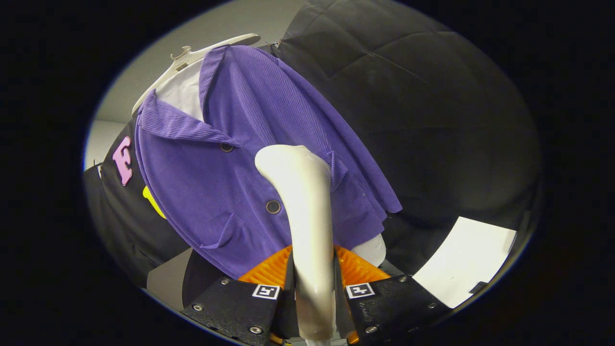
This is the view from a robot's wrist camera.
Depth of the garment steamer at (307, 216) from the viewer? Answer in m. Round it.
0.11 m
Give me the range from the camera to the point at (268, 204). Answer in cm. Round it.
22 cm
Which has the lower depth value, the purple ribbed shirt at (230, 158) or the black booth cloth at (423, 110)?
the purple ribbed shirt
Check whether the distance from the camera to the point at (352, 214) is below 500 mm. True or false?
true
